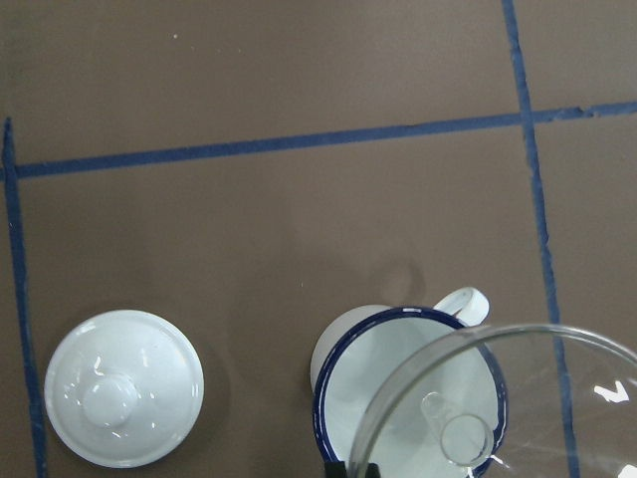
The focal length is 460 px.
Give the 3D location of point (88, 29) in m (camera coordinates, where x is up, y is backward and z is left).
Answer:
(0.156, -0.340, 0.170)

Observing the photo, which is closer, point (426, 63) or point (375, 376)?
point (375, 376)

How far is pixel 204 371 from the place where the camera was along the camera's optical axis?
0.339 metres

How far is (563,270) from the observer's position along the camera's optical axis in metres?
0.365

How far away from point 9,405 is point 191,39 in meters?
0.296

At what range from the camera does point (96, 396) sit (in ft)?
0.954

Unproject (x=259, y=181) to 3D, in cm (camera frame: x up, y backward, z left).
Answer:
(4.5, -34.7, 4.5)

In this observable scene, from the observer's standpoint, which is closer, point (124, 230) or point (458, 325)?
point (458, 325)

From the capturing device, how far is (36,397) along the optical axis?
1.074 ft

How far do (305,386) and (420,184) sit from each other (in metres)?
0.177

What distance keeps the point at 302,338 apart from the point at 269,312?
0.103ft

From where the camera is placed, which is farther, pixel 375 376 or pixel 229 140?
pixel 229 140

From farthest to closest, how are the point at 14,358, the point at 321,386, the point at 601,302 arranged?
the point at 601,302, the point at 14,358, the point at 321,386

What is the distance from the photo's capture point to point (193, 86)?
1.132 ft

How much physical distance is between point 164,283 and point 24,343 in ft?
0.348

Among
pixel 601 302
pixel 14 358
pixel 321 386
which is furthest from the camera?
pixel 601 302

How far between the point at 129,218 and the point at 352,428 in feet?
0.701

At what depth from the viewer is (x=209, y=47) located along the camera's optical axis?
1.138 ft

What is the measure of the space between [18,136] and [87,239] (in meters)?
0.089

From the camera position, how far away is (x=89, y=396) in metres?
0.291

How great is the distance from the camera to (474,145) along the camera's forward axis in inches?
14.29

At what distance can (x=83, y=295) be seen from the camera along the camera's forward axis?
1.093 feet

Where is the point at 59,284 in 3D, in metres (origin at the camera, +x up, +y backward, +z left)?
(-0.031, -0.332, 0.187)
